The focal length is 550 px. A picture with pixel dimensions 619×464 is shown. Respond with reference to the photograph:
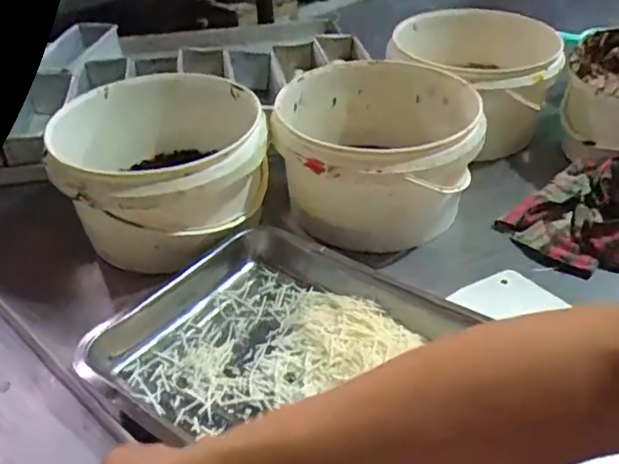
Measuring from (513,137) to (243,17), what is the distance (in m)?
1.90

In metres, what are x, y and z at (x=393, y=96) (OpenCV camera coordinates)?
(0.113, -0.181, 0.733)

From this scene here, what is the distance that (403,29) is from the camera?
857mm

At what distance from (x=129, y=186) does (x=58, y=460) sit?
0.805 ft

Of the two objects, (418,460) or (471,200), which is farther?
(471,200)

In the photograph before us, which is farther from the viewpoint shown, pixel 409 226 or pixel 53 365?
pixel 409 226

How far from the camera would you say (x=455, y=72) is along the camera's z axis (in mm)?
679

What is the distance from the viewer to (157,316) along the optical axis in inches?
21.23

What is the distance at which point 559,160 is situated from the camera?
798 millimetres

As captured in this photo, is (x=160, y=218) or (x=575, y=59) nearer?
(x=160, y=218)

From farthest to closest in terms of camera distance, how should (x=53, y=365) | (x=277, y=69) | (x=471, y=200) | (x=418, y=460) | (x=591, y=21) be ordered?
(x=591, y=21)
(x=277, y=69)
(x=471, y=200)
(x=53, y=365)
(x=418, y=460)

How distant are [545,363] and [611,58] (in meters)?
0.64

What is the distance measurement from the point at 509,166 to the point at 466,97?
16.0 centimetres

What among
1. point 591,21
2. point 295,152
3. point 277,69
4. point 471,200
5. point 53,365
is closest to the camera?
point 53,365

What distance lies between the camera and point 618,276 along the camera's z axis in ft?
1.89

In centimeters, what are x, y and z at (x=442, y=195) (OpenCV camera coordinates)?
(14.1, -3.9, 58.0)

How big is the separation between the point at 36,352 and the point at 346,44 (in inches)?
27.31

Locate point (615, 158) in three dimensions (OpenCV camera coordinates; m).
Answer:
(0.363, -0.087, 0.650)

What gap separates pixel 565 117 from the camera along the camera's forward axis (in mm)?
704

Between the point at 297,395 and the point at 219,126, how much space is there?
0.39 meters

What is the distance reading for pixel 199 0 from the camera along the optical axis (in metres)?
2.51

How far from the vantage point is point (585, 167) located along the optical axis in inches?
26.39

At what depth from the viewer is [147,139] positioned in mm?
738
